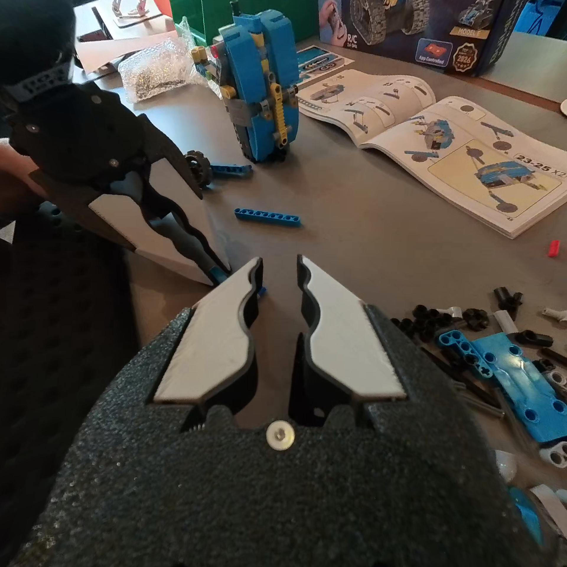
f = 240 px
Between the spot at (348, 92) and the blue model at (261, 92), the more distant from the lens is the spot at (348, 92).
The open booklet at (429, 138) sits 0.258 m from the camera.
The depth at the box at (429, 30) is 0.337 m.
Measured in 3D, the distance from the table at (368, 214) to the blue model at (261, 92) is 0.155 m.
